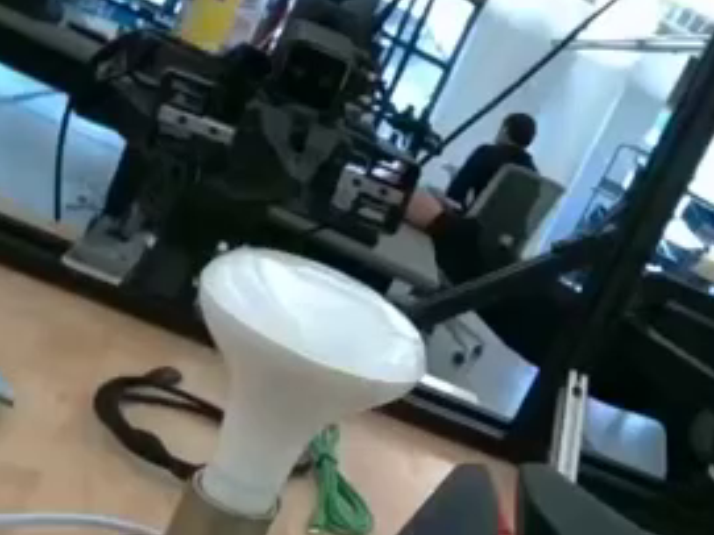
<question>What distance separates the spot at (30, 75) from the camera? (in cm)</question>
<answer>About 108 cm.</answer>
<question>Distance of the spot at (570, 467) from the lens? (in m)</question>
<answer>The depth is 0.71 m.</answer>
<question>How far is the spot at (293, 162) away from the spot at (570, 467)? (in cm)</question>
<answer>That's roughly 36 cm.</answer>
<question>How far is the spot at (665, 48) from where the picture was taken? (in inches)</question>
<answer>172 in or so.</answer>
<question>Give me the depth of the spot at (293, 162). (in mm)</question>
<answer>556 mm or so.</answer>
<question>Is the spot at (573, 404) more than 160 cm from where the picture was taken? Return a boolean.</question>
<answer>False</answer>
